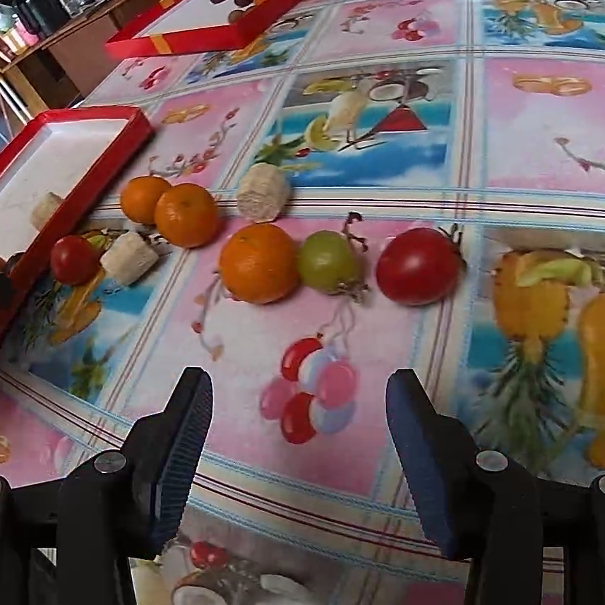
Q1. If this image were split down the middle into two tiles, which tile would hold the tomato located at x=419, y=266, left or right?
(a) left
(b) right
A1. b

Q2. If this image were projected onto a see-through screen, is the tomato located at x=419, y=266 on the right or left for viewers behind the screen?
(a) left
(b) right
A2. a

